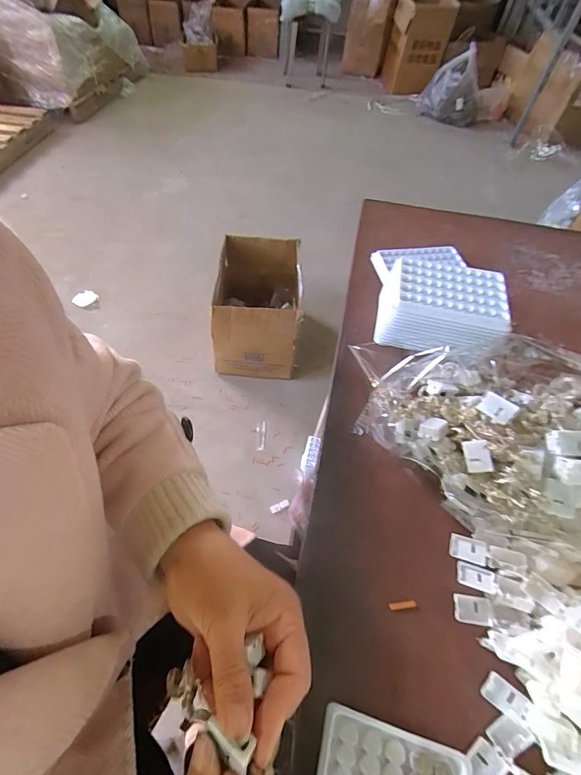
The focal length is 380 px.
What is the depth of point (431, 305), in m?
0.455
